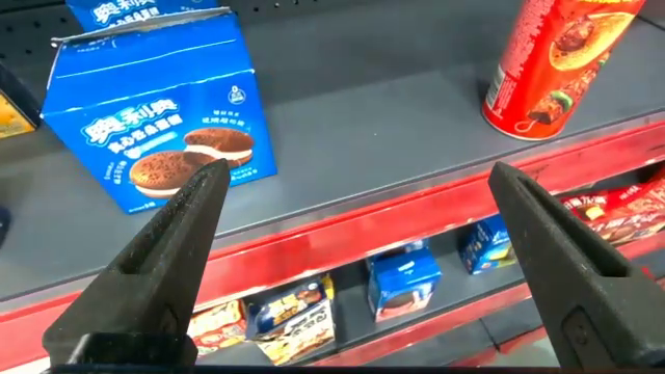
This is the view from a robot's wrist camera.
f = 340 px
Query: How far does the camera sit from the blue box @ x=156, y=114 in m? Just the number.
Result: 0.190
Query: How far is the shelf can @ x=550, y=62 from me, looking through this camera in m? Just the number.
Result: 0.225
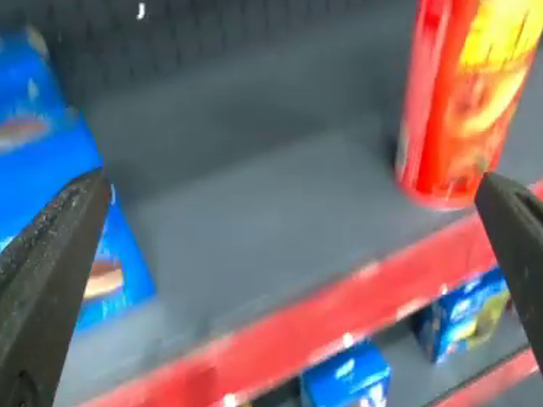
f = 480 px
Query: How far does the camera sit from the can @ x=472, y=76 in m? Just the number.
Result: 0.258
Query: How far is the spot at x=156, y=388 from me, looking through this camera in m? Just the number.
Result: 0.252
